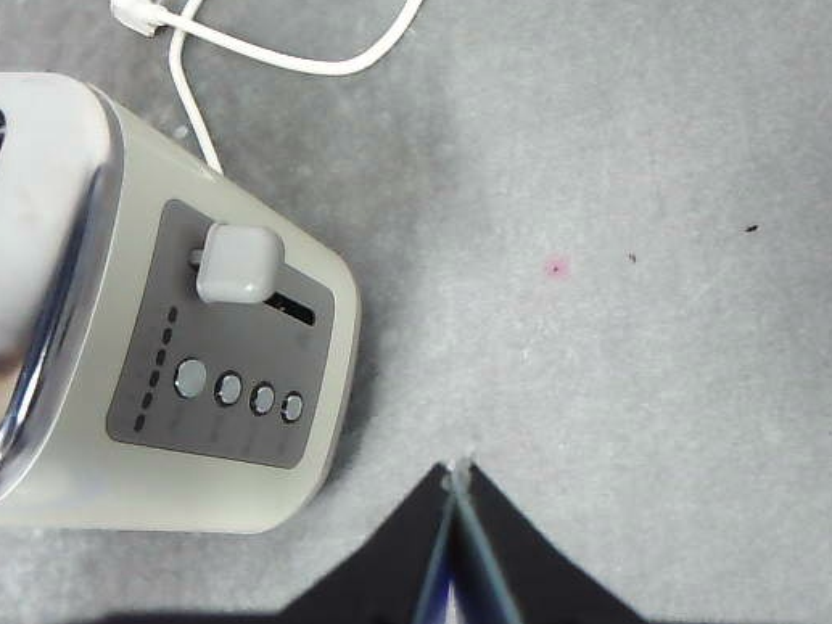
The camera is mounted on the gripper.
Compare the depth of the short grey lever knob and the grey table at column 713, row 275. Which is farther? The grey table is farther.
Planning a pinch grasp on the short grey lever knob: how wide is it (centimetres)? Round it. Probably around 3cm.
